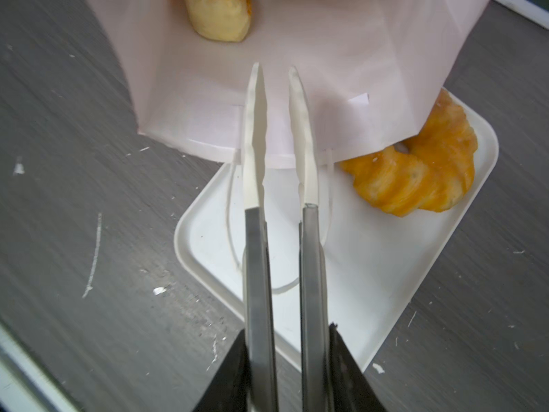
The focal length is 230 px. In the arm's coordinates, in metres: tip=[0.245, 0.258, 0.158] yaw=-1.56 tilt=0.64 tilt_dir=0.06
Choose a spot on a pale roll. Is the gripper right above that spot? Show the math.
Pale roll: at (221, 18)
Where the gripper would land: (292, 287)
Gap right in the image: about -0.053 m
Gap up in the image: about 0.207 m
Image right, in the arm's axes = (cos(yaw), sin(yaw)) = (cos(-1.56), sin(-1.56)) = (0.011, -1.000)
Image up, in the arm's axes = (-sin(yaw), cos(yaw)) = (1.000, 0.011)
Move = gap right * image right + gap up * image up = -0.053 * (0.011, -1.000) + 0.207 * (1.000, 0.011) = (0.206, 0.055) m
Goal = tip + move = (0.245, 0.258) + (0.206, 0.055) = (0.451, 0.313) m
Length of the move = sqrt(0.206^2 + 0.055^2) = 0.213 m
Lined up (within 0.02 m)? 0.213 >= 0.02, so no
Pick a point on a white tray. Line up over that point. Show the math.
White tray: at (373, 285)
Where the gripper would land: (292, 287)
Gap right in the image: about 0.083 m
Gap up in the image: about 0.000 m
Image right, in the arm's axes = (cos(yaw), sin(yaw)) = (cos(-1.56), sin(-1.56)) = (0.011, -1.000)
Image up, in the arm's axes = (-sin(yaw), cos(yaw)) = (1.000, 0.011)
Move = gap right * image right + gap up * image up = 0.083 * (0.011, -1.000) + 0.000 * (1.000, 0.011) = (0.001, -0.083) m
Goal = tip + move = (0.245, 0.258) + (0.001, -0.083) = (0.246, 0.175) m
Length of the move = sqrt(0.001^2 + (-0.083)^2) = 0.083 m
Lined up to begin with (within 0.02 m)? 0.083 >= 0.02, so no
